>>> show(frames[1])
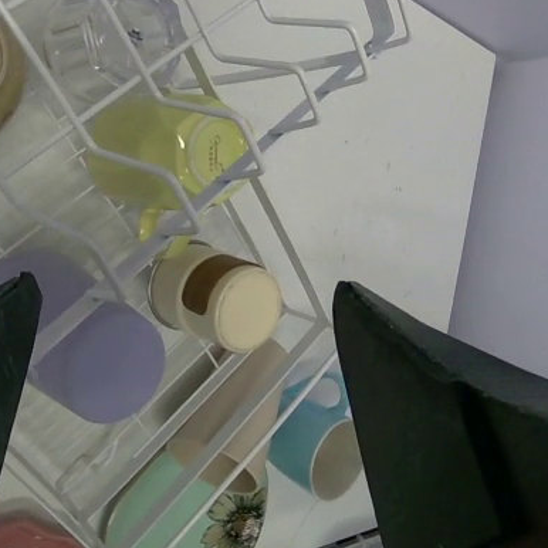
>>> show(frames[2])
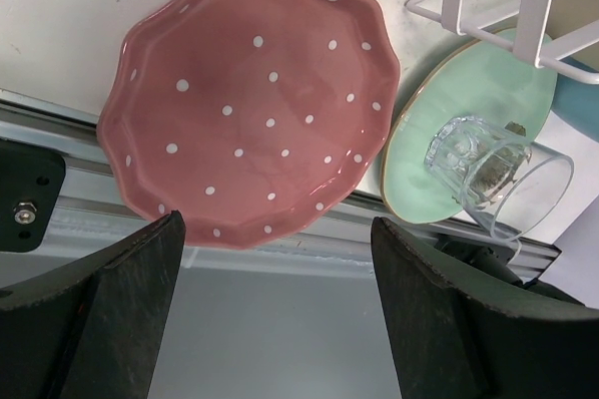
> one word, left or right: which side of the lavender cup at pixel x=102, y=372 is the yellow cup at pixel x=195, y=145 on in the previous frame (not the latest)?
right
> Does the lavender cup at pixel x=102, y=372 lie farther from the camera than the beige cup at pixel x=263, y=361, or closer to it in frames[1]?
closer
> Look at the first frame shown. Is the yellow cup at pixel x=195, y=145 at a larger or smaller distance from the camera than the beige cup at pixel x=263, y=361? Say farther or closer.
closer
